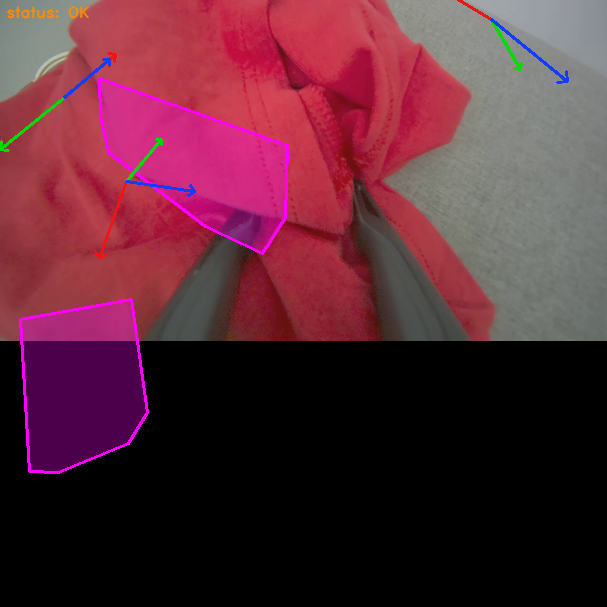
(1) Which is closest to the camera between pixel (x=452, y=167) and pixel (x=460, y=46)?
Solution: pixel (x=452, y=167)
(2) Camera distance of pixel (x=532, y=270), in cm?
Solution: 7.4 centimeters
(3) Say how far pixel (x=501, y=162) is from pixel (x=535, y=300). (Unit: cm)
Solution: 5.0 centimeters
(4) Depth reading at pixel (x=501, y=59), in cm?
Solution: 10.8 centimeters
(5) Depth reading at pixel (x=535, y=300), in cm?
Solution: 7.1 centimeters
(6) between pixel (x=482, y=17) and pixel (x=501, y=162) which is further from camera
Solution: pixel (x=482, y=17)
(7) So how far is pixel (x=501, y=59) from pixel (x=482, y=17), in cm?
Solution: 3.4 centimeters
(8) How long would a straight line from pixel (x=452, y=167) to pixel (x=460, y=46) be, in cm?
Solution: 6.9 centimeters
